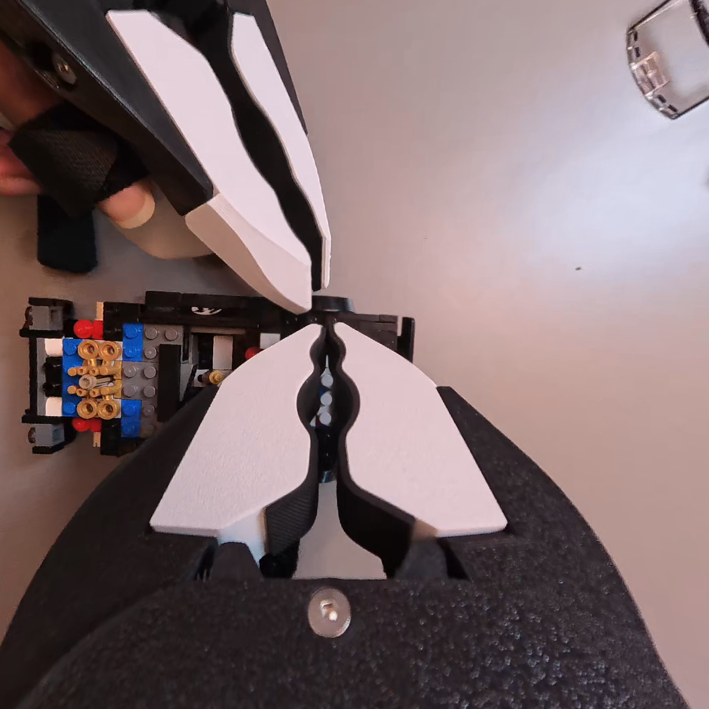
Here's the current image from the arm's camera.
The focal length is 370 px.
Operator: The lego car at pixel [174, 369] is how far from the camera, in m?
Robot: Close to 0.145 meters.
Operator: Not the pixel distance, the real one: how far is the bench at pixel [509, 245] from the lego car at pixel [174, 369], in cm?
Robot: Roughly 16.4 centimeters in a straight line.
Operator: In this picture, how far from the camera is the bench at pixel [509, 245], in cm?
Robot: 18.5 centimeters.
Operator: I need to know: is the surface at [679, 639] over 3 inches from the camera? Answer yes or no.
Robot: yes
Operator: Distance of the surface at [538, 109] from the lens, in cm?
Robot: 18.2 centimeters, roughly.
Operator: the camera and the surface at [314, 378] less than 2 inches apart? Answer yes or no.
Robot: no
